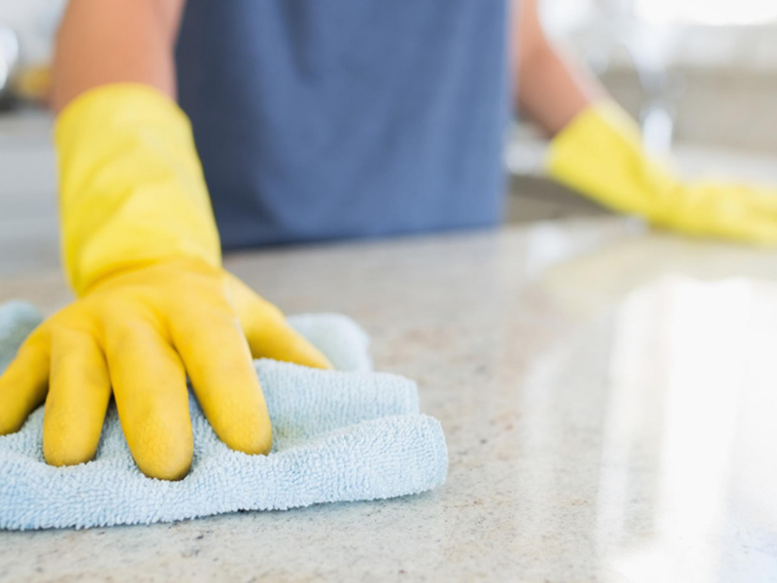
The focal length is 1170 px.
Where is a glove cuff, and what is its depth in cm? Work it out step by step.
Location: (130, 185)
Opposite edges: (115, 84), (142, 264)
Size in pixels = √((142 - 115)² + (264 - 84)²) = 182 px
Physical size ≈ 12.0 cm
Depth = focal length · physical size / size in pixels = 1170 · 12.0 / 182 = 77.1 cm
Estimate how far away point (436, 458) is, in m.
0.577
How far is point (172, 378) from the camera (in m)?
0.597
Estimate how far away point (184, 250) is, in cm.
72.3
